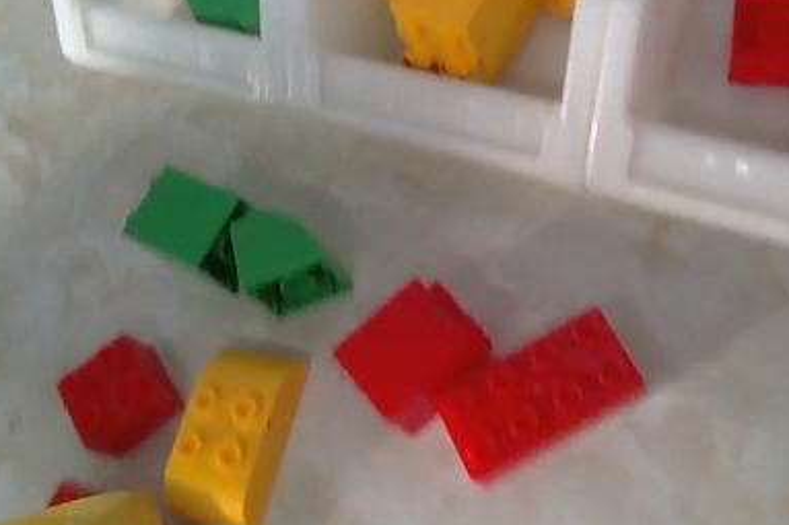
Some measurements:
Q1. Is the yellow lego at (225,456) narrower than a width of 7 centimetres?
Options: Yes | No
A1. Yes

Q2. Toward the larger studded red brick at (120,394), how far does the yellow lego at (225,456) need to go in each camera direction: left/right, up/down, forward/back?
Options: 4 centimetres to the left, 2 centimetres up and 2 centimetres forward | 4 centimetres to the right, 2 centimetres up and 2 centimetres forward
A2. 4 centimetres to the left, 2 centimetres up and 2 centimetres forward

